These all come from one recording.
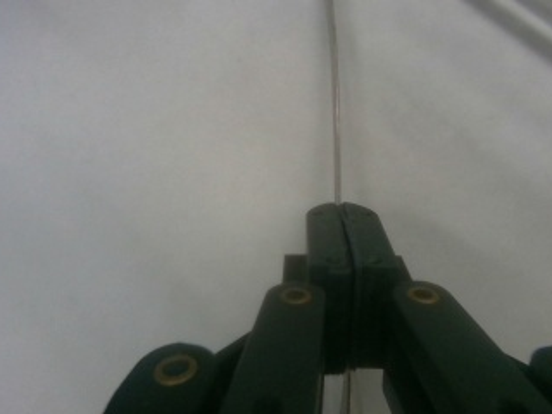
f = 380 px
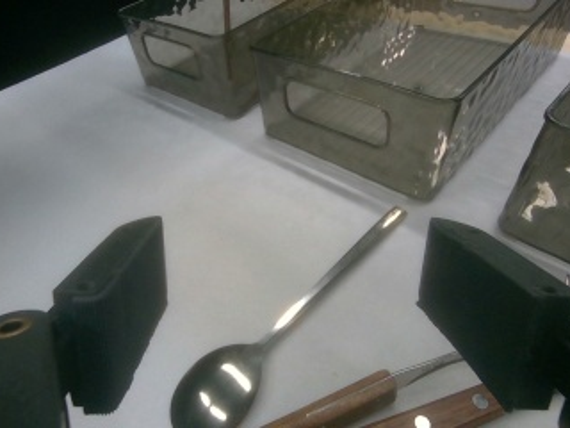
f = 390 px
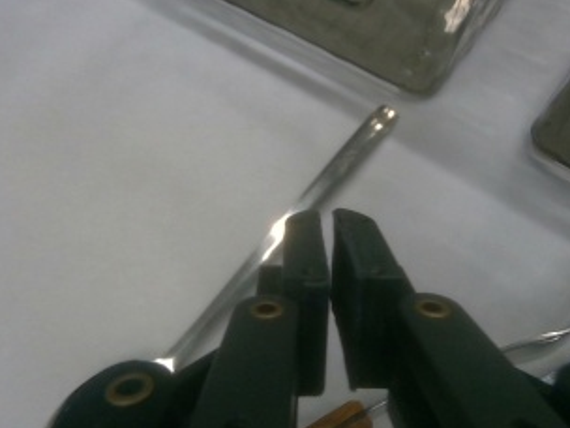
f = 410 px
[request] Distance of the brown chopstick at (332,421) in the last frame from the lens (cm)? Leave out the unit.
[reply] 11.5
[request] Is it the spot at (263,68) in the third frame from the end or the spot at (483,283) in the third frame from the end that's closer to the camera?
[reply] spot at (483,283) in the third frame from the end
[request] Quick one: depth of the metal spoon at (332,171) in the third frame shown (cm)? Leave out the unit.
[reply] 16.3
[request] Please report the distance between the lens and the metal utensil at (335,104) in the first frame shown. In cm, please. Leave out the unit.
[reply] 13.2
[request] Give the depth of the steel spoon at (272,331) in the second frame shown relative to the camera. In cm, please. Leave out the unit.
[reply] 20.6
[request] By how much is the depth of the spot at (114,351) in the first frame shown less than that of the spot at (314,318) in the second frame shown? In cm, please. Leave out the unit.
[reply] 8.4
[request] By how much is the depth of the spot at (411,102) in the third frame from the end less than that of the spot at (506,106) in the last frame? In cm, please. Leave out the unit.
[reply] 4.4
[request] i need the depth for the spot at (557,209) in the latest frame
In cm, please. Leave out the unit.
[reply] 15.0
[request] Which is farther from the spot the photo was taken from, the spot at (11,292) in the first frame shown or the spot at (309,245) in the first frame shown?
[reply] spot at (11,292) in the first frame shown
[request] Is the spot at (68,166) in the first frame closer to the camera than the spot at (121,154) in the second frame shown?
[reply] Yes.
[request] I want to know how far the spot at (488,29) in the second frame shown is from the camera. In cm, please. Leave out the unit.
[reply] 41.0
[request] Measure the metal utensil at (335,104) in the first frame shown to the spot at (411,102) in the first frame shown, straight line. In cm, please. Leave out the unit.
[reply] 2.6
